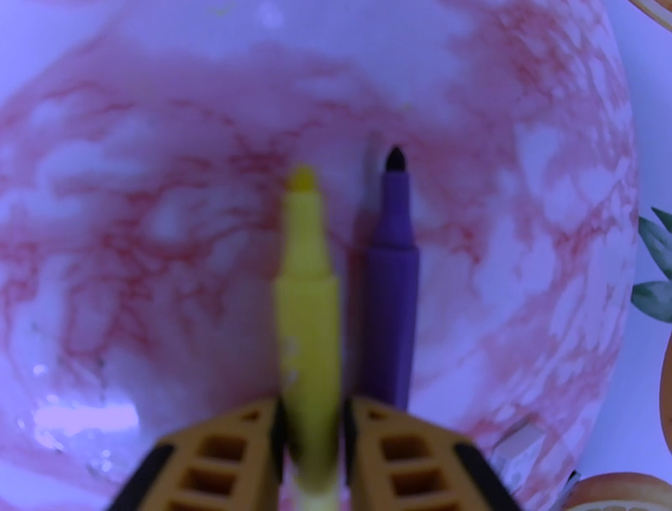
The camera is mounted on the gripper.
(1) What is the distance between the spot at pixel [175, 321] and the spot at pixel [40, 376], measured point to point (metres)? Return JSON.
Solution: {"estimate_m": 0.05}
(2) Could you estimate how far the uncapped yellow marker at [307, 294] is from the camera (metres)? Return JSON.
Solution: {"estimate_m": 0.08}
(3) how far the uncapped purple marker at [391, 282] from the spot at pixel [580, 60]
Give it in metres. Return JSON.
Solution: {"estimate_m": 0.18}
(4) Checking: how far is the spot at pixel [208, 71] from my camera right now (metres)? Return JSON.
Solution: {"estimate_m": 0.08}
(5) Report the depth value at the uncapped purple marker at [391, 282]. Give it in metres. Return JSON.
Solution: {"estimate_m": 0.09}
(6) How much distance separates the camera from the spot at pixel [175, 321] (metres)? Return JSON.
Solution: {"estimate_m": 0.08}
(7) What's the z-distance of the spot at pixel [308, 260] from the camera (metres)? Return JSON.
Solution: {"estimate_m": 0.08}
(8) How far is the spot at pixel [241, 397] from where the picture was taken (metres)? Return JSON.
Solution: {"estimate_m": 0.09}
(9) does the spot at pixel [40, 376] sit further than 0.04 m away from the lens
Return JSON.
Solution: {"estimate": true}
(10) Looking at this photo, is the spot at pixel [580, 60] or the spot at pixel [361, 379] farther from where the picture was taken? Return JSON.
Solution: {"estimate": "spot at pixel [580, 60]"}
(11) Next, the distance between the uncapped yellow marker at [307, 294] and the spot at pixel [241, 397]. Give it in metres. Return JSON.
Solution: {"estimate_m": 0.04}
